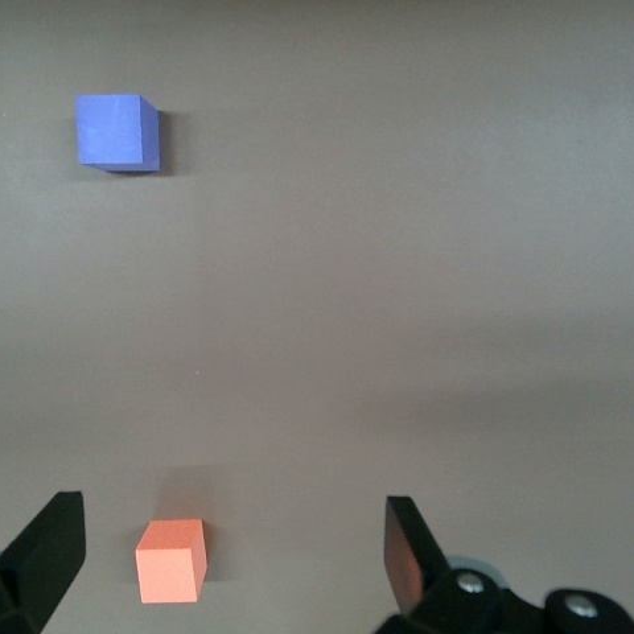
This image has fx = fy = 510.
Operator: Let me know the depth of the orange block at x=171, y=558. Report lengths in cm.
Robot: ~53.5 cm
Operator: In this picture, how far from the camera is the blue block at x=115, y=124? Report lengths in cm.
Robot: ~46.0 cm
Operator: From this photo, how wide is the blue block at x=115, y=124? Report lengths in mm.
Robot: ~74 mm
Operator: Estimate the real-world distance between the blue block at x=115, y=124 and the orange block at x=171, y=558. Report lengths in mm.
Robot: ~435 mm
